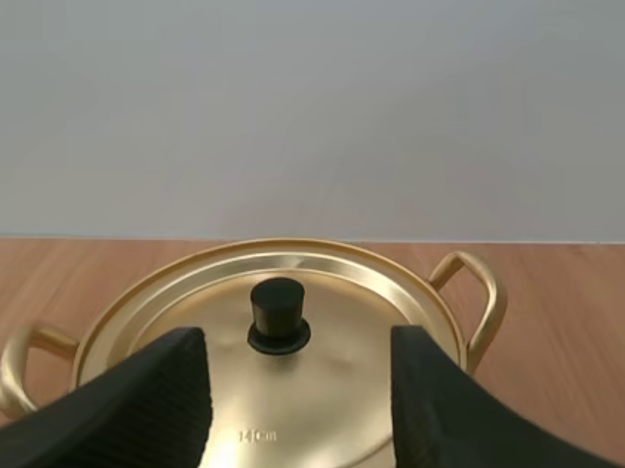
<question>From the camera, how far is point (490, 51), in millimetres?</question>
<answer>about 378 mm</answer>
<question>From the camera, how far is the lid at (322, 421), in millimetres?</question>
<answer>about 220 mm</answer>
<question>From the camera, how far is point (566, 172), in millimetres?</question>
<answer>about 425 mm</answer>
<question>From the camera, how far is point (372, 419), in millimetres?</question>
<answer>about 223 mm</answer>
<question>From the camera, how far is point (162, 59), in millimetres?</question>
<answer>about 394 mm</answer>
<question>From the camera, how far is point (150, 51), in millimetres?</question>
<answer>about 392 mm</answer>
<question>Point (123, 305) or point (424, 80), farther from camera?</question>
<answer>point (424, 80)</answer>
